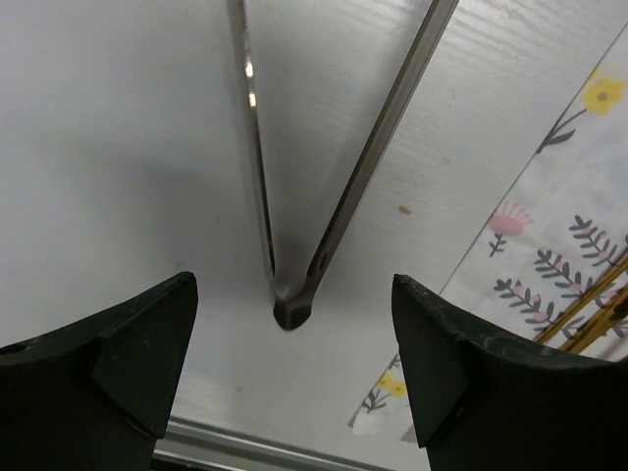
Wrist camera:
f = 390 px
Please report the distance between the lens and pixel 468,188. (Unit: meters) Around 0.183m
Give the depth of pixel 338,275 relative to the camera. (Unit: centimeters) Around 21.0cm
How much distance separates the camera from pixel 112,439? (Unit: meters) Around 0.087m
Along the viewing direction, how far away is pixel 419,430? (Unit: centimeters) Around 11.2cm
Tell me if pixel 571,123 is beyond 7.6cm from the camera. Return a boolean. True
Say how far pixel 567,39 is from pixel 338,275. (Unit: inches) Around 5.6in
